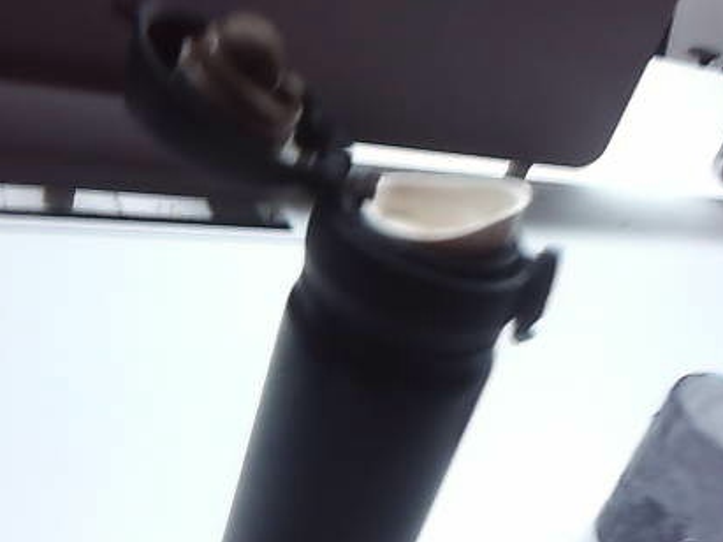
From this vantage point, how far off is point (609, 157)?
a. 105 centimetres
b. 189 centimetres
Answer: a
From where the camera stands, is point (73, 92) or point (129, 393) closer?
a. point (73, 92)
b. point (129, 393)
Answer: b
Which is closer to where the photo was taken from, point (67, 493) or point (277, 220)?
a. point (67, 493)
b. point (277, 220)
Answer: a
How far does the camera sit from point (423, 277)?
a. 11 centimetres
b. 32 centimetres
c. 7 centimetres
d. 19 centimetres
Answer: d
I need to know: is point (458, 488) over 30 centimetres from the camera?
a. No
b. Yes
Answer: b
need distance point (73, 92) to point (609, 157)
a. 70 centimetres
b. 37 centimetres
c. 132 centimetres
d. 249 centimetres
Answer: a
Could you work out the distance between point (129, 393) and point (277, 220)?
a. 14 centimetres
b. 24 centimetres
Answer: b
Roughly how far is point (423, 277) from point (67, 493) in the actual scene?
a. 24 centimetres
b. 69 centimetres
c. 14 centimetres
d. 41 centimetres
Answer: a
